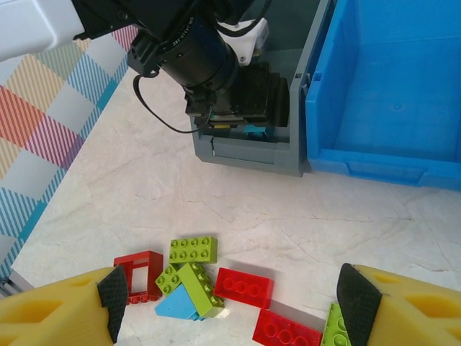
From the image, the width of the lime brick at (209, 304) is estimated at 27 mm.
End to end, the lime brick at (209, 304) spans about 68 mm.
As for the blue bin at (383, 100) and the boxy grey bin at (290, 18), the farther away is the boxy grey bin.
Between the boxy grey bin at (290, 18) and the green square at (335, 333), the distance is 415 mm.
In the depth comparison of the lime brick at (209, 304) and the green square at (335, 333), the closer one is the green square.
